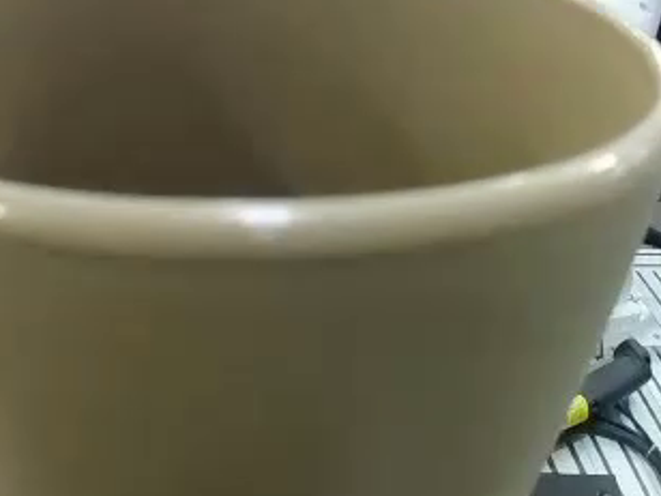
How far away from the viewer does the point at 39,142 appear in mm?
95

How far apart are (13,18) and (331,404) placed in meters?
0.063

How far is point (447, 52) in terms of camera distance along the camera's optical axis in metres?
0.097

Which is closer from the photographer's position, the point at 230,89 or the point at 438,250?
the point at 438,250

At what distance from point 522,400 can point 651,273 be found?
1.071 meters

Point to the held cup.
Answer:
[243, 342]

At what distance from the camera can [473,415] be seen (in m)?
0.062

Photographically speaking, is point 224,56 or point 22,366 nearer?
point 22,366

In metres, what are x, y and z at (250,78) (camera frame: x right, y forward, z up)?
(-0.011, 0.106, 0.024)

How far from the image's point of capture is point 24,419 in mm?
56

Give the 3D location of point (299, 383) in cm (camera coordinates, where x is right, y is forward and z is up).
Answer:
(-0.2, 5.4, -0.9)

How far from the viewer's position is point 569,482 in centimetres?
67.9

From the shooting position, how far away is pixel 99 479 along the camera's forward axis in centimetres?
5.8

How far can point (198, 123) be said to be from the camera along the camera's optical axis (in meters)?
0.108

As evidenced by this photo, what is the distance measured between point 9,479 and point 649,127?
0.063 meters

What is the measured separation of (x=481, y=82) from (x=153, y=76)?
1.71 inches

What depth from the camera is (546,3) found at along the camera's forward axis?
85 millimetres
